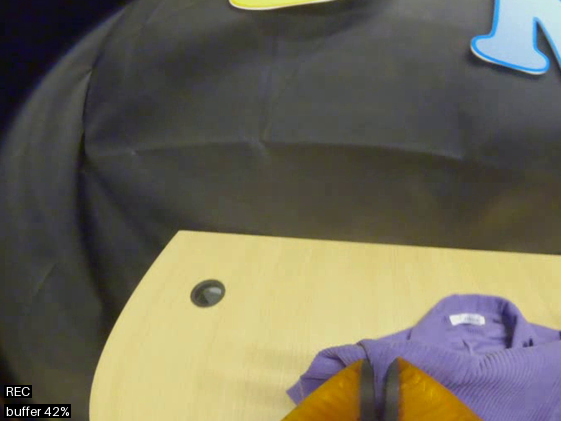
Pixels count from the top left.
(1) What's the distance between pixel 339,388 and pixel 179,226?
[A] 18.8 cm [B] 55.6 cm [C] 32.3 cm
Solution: [B] 55.6 cm
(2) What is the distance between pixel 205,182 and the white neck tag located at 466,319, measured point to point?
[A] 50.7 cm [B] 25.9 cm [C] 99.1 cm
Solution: [A] 50.7 cm
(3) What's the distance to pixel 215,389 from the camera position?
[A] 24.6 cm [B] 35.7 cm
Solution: [A] 24.6 cm
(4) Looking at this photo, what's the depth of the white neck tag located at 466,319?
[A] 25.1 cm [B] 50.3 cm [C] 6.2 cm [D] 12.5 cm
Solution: [A] 25.1 cm
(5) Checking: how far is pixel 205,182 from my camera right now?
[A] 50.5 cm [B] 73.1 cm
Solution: [A] 50.5 cm
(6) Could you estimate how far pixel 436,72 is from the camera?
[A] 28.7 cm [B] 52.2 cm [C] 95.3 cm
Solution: [A] 28.7 cm
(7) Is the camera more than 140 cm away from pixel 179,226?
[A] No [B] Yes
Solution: [A] No
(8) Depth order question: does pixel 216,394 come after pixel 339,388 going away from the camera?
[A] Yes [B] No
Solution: [A] Yes
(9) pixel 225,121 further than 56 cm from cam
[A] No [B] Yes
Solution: [A] No
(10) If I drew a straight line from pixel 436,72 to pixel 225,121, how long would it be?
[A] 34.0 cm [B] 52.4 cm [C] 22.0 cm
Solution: [A] 34.0 cm
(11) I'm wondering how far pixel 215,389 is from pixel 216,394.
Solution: 0.9 cm
